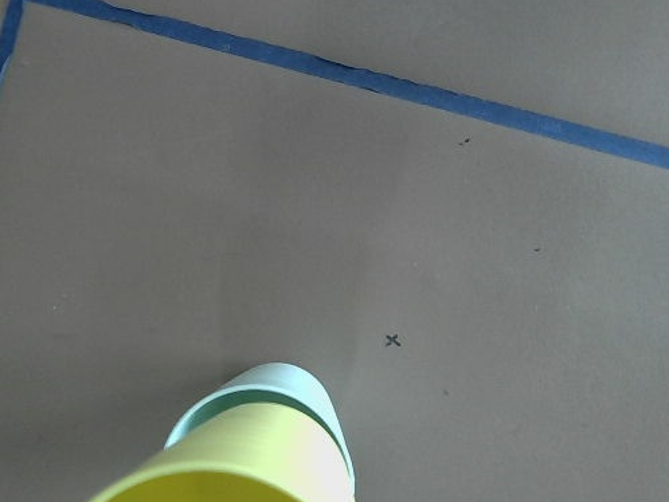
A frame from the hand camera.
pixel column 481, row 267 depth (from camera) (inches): 12.5
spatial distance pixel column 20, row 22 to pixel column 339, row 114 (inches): 6.8
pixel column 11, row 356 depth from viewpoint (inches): 12.7
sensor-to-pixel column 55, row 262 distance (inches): 12.6
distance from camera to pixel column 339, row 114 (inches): 12.3
